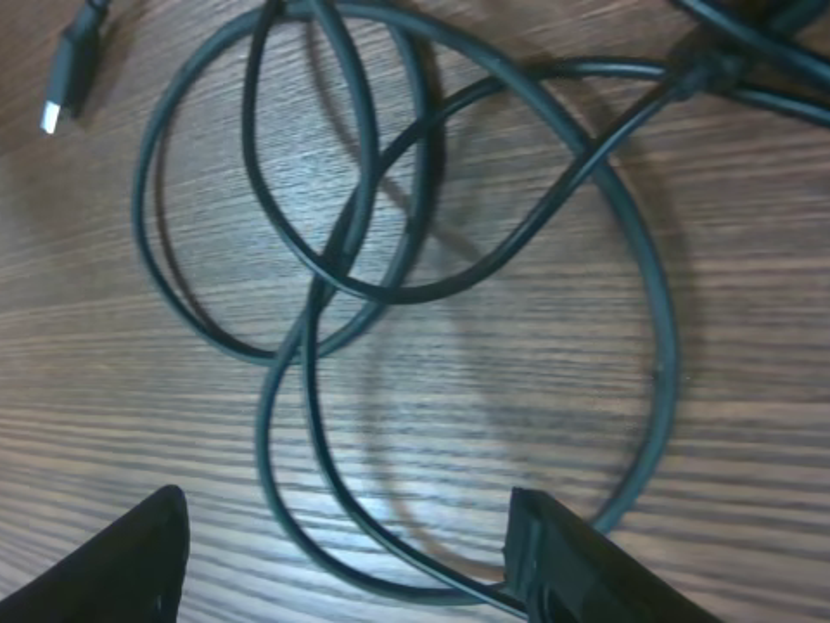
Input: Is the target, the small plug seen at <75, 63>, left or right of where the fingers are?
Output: Left.
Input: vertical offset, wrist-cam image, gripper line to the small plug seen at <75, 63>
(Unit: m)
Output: Up 0.069 metres.
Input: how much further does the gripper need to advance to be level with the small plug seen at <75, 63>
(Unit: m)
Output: Around 0.125 metres.
